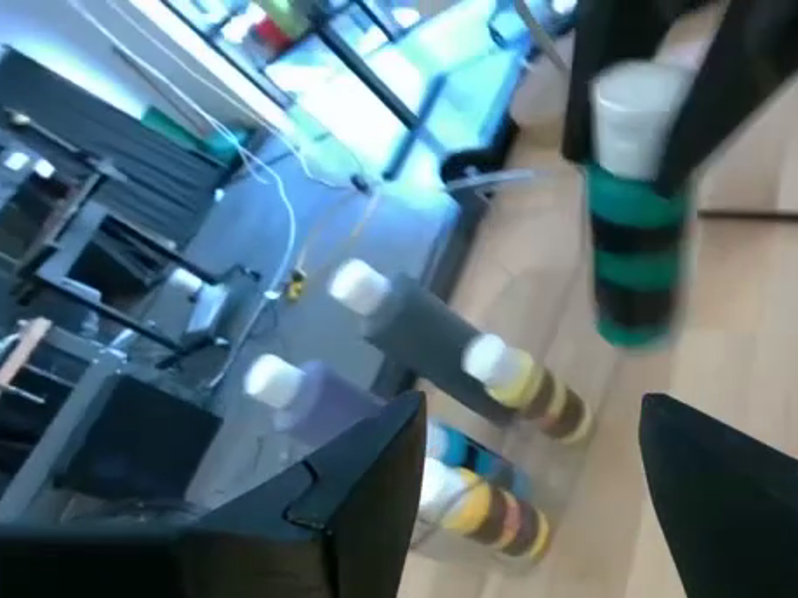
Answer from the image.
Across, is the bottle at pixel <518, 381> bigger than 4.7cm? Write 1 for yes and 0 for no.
0

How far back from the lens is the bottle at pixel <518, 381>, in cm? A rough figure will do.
32cm

